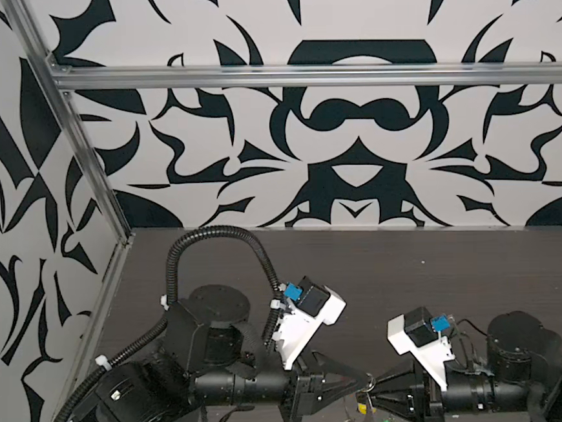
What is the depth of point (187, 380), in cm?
43.9
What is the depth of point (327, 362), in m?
0.522
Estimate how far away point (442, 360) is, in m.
0.545
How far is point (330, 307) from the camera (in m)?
0.502
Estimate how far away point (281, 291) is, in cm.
49.3
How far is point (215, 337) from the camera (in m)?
0.436
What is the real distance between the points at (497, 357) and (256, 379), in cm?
24.4
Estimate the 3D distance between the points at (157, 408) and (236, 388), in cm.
8.6
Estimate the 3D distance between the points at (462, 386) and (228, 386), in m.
0.253
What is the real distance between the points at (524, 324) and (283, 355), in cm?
24.9
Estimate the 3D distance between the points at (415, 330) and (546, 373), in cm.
13.2
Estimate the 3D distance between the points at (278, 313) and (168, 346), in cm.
10.7
